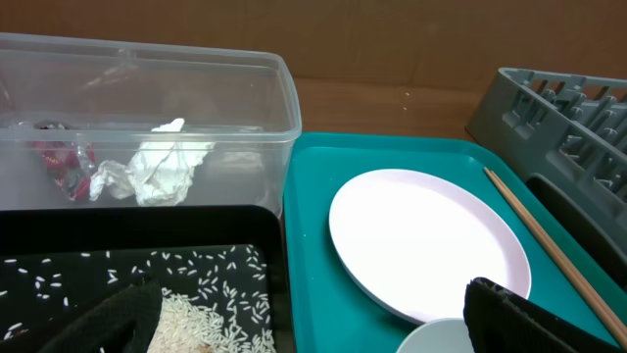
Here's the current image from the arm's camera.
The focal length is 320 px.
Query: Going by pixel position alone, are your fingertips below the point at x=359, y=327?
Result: No.
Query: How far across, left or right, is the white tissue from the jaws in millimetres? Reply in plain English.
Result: Looks like 126 millimeters left.
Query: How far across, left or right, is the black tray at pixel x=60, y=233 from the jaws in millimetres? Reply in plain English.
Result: Looks like 197 millimeters left.
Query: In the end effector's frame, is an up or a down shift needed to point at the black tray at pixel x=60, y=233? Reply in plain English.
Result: In the gripper's own frame, the vertical direction toward the black tray at pixel x=60, y=233 is down.
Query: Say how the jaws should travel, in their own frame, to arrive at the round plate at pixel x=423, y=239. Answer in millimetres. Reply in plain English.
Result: Go 110 millimeters right, 125 millimeters down and 189 millimeters forward.
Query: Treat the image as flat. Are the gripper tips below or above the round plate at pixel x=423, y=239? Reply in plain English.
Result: In the image, the gripper tips are below the round plate at pixel x=423, y=239.
